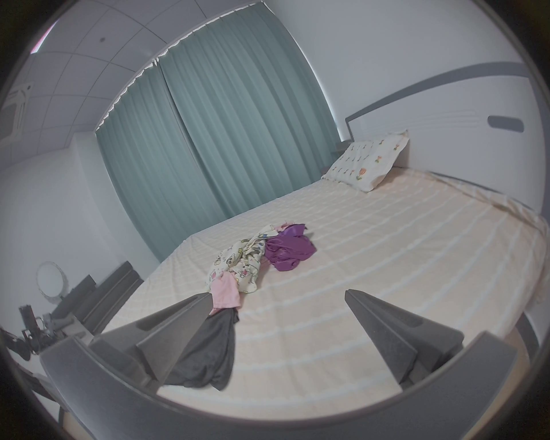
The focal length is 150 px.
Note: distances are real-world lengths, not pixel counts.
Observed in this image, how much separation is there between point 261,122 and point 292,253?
150.2 centimetres

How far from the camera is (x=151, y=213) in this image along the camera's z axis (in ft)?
6.006

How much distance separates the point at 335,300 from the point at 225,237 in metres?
0.867

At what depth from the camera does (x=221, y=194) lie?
5.666ft

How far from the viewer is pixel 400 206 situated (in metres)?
0.473

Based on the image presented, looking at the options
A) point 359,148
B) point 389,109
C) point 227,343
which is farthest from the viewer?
point 359,148

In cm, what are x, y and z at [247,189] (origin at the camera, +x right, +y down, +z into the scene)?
(-31.3, -35.8, 170.2)

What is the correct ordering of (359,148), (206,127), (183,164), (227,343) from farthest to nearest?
(183,164)
(206,127)
(359,148)
(227,343)

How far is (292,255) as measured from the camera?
0.479 metres

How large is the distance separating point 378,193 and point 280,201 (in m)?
0.796

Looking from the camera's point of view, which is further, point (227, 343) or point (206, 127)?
point (206, 127)

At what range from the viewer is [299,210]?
89.8 cm

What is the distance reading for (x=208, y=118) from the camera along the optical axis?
1.393 m

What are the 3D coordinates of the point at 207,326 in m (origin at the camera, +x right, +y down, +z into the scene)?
(-0.194, 0.306, 0.350)

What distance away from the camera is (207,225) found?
1874 mm

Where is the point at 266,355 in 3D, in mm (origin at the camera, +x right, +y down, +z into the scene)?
(-18, 288, 248)

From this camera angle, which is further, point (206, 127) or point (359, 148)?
point (206, 127)

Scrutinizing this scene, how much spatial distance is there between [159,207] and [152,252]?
0.929 m

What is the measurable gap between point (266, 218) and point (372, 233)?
0.701m

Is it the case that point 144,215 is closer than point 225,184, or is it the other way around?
point 225,184

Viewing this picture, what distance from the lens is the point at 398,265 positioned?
0.296 m

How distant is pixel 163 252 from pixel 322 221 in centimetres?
257.2

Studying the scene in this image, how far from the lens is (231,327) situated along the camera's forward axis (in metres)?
0.339
